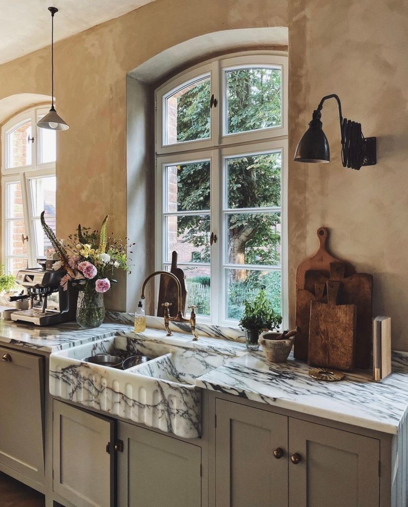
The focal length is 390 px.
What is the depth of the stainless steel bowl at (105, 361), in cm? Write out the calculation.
Edges: (83, 359), (122, 366)
True size ≈ 22.1 cm
Apparent size = √((122 - 83)² + (366 - 359)²) = 40 px
Depth = focal length · true size / apparent size = 390 · 22.1 / 40 = 215.5 cm
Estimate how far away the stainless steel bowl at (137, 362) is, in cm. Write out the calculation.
Edges: (122, 368), (150, 357)
True size ≈ 16.9 cm
Apparent size = √((150 - 122)² + (368 - 357)²) = 30 px
Depth = focal length · true size / apparent size = 390 · 16.9 / 30 = 219.7 cm
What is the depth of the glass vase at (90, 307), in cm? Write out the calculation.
Edges: (90, 291), (90, 328)
True size ≈ 23.7 cm
Apparent size = 328 - 291 = 37 px
Depth = focal length · true size / apparent size = 390 · 23.7 / 37 = 249.8 cm
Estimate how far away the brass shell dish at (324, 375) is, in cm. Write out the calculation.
Edges: (308, 373), (344, 377)
True size ≈ 14.8 cm
Apparent size = √((344 - 308)² + (377 - 373)²) = 36 px
Depth = focal length · true size / apparent size = 390 · 14.8 / 36 = 160.3 cm
